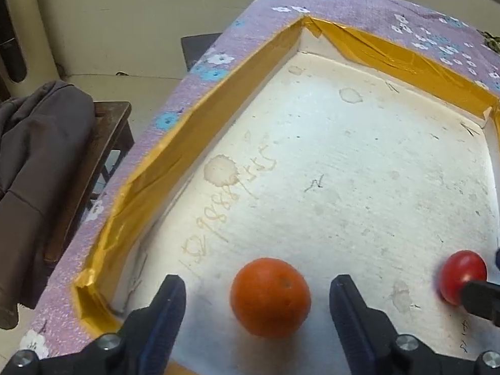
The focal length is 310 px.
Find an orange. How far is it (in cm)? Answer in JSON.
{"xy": [270, 296], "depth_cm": 11.7}
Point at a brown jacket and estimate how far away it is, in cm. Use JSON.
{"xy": [9, 176], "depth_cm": 42.9}
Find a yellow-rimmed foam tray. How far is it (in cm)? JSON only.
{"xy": [210, 114], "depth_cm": 17.9}
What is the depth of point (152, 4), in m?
1.22
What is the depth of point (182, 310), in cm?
11.1
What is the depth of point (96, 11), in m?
1.26
